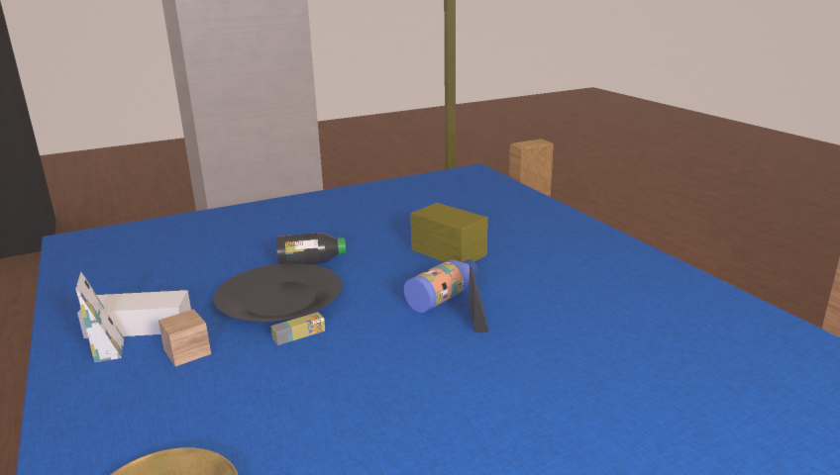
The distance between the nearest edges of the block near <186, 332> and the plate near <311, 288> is 0.050 metres.
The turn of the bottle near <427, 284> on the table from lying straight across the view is 47 deg.
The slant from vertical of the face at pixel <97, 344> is 0 deg.
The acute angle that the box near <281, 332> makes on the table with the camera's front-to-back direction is 59 deg.
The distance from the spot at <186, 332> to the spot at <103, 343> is 0.122 metres.
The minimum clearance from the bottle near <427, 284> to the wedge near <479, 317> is 0.019 metres.
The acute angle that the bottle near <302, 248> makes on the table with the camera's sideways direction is 9 deg.
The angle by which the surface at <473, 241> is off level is 90 deg.
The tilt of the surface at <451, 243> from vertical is 0 deg.
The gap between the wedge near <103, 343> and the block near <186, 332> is 0.057 metres.
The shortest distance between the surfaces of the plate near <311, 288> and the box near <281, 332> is 0.007 metres.
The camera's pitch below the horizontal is 23 deg.
